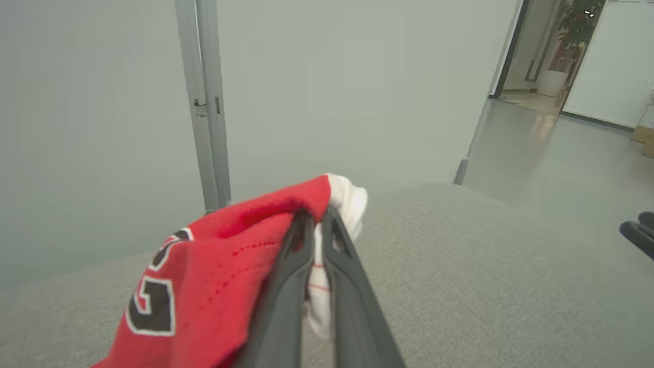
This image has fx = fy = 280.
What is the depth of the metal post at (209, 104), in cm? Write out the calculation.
Real size ≈ 6.9 cm
Edges: (190, 106), (223, 103)
Size in the image = √((223 − 190)² + (106 − 103)²) = 33 px
Depth = focal length × real size ÷ size in the image = 280 × 6.9 ÷ 33 = 58.5 cm
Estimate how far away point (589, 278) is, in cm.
38.0
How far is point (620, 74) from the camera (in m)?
2.70
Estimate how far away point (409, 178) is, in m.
1.04
